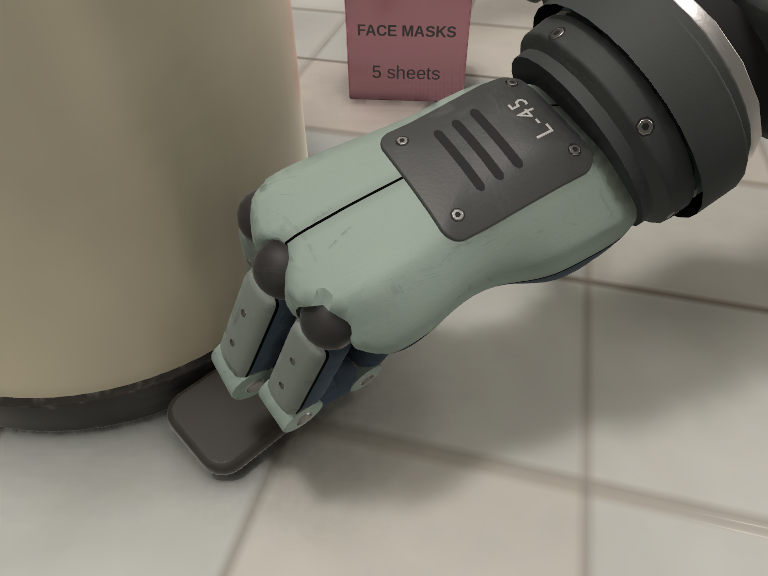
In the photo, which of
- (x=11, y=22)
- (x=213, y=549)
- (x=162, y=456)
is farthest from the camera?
(x=162, y=456)

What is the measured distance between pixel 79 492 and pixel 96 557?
2.4cm

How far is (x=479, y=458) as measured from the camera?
0.195 metres

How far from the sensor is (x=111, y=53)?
13.2 cm

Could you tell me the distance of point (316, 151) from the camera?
338 mm

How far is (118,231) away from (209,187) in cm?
2.8

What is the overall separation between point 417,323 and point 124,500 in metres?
0.122

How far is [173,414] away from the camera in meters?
0.193

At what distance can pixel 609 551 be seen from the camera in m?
0.173

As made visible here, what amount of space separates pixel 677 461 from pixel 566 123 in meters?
0.126

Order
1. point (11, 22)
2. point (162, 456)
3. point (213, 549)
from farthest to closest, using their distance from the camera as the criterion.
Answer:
1. point (162, 456)
2. point (213, 549)
3. point (11, 22)

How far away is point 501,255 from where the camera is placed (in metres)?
0.132

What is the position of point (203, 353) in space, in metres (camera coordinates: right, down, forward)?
(-0.063, 0.023, 0.203)

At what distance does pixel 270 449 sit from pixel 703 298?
190 mm

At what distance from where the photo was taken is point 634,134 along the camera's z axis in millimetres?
124

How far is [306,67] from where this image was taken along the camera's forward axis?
422 millimetres

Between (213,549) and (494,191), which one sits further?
(213,549)

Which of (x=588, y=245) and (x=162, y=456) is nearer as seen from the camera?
(x=588, y=245)

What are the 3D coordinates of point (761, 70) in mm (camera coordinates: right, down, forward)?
(81, -47, 124)

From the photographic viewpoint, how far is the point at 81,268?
0.160 m

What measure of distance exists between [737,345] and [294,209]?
7.56 inches

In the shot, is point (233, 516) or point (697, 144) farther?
point (233, 516)

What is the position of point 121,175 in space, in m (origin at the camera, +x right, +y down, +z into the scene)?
(-0.068, -0.029, 0.149)
